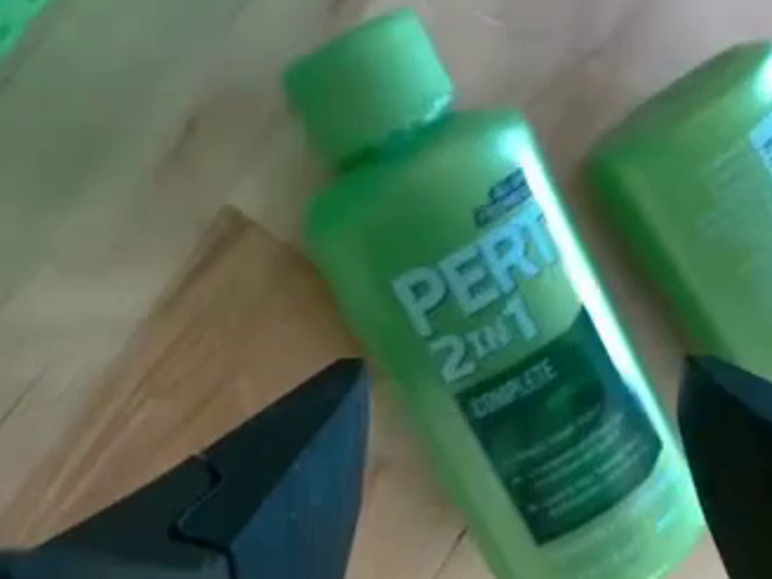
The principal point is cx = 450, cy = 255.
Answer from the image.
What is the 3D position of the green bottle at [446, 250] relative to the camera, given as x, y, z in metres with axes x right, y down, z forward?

(-0.003, 0.000, 0.108)

